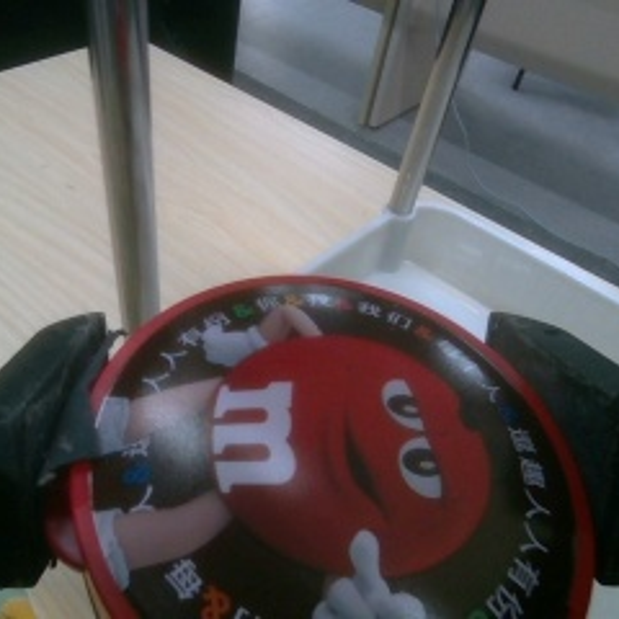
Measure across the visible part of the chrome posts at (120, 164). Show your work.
Real span ≈ 1.0 cm
Endpoints: (103, 165), (150, 163)
Span in pixels = √((150 − 103)² + (165 − 163)²) = 47 px
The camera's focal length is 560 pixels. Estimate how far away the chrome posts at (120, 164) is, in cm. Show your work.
Distance = focal length × real span / span in pixels = 560 × 1.0 / 47 = 11.9 cm
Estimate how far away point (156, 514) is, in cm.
6.8
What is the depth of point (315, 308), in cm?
9.0
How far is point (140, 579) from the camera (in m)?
0.06
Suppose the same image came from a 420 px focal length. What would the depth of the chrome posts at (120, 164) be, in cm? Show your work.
Distance = focal length × real span / span in pixels = 420 × 1.0 / 47 = 8.9 cm
